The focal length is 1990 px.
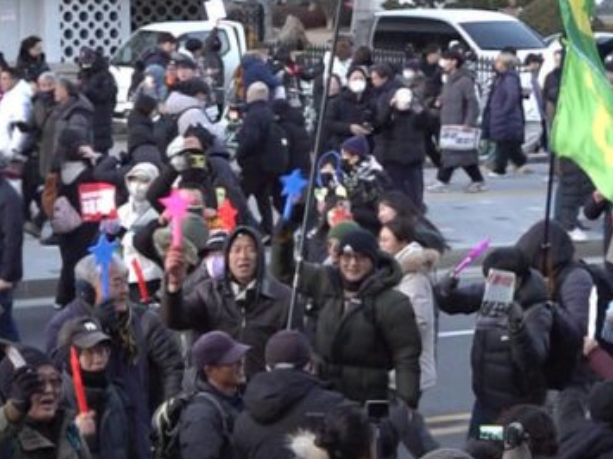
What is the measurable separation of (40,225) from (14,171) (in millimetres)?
3957

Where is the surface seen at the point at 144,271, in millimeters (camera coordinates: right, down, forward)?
(-954, 250, 11785)

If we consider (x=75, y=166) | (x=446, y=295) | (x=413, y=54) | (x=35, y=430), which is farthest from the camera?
(x=413, y=54)

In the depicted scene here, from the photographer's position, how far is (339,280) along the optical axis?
9.30 meters

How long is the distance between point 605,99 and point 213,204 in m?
5.27

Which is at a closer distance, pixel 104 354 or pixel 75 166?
pixel 104 354

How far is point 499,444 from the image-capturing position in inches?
252

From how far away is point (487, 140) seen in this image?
26.6 m

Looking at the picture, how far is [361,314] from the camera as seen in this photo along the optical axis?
9.12m

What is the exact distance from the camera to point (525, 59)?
29.4 meters

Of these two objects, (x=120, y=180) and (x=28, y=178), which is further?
(x=28, y=178)

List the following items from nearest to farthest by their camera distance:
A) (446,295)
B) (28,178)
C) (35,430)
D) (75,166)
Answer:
(35,430)
(446,295)
(75,166)
(28,178)

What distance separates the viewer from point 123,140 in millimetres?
30060

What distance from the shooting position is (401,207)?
10593 mm

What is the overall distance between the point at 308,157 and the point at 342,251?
11.4 m

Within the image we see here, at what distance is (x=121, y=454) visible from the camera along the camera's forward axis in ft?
25.7

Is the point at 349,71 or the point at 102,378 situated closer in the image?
the point at 102,378

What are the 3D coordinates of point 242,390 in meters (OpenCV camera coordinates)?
(-0.26, 0.65, 8.04)

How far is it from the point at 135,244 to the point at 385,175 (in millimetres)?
9095

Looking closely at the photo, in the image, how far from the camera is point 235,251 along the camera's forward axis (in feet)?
31.7

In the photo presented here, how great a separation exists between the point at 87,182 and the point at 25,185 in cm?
551

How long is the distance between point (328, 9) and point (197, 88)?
1087 inches

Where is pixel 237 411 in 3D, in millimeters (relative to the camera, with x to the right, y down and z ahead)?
(-268, 706, 7716)
